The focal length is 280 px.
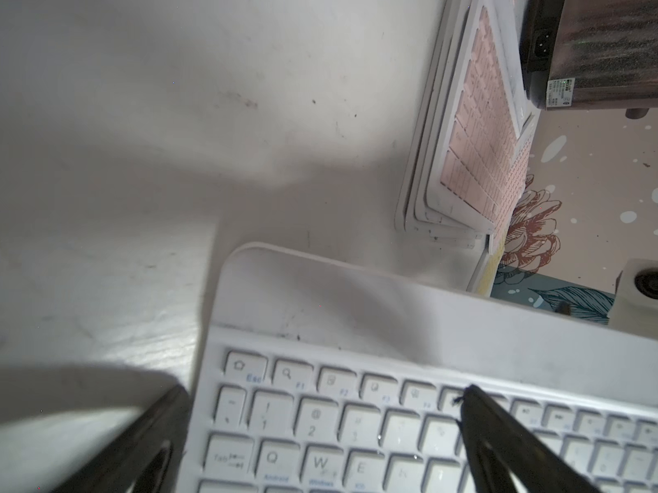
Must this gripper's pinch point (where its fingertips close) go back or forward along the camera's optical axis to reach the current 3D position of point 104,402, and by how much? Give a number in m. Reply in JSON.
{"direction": "back", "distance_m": 0.021}

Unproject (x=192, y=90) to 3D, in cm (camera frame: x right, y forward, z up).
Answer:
(-3.7, 7.3, 4.0)

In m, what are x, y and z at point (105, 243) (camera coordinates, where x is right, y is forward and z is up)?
(-0.055, 0.066, 0.001)

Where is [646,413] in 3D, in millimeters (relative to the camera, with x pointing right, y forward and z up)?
(159, 144, -79)

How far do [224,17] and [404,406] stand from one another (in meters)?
0.136

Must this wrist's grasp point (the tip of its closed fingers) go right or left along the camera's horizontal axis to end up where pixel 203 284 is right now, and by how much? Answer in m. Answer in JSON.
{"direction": "left", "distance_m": 0.039}

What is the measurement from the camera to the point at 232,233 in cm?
9.4

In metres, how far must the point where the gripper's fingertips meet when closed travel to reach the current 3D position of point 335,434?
0.019

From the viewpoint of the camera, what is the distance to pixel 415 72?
164 millimetres

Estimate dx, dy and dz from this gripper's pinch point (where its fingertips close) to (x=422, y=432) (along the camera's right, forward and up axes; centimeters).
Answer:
(4.0, 1.8, -2.2)

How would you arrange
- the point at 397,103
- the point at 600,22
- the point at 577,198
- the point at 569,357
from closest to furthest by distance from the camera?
the point at 569,357, the point at 397,103, the point at 600,22, the point at 577,198

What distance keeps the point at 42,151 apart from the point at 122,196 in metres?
0.016

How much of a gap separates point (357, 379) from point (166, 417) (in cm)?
6.2

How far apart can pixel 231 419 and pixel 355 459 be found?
5.0cm

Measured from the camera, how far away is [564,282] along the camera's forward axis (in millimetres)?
648

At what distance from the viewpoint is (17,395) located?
0.060 meters

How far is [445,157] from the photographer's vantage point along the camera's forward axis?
0.169 metres

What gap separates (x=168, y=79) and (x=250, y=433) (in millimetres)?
103

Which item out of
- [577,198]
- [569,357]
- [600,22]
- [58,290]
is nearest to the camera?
[58,290]

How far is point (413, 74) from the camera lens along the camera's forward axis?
0.164 meters

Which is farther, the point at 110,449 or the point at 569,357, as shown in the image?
the point at 569,357

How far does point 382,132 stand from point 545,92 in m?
0.347

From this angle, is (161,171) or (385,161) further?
(385,161)

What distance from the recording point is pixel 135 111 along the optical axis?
0.065m

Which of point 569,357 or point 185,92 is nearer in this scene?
point 185,92

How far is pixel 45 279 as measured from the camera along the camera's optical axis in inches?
2.33

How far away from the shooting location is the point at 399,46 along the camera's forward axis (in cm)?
14.5
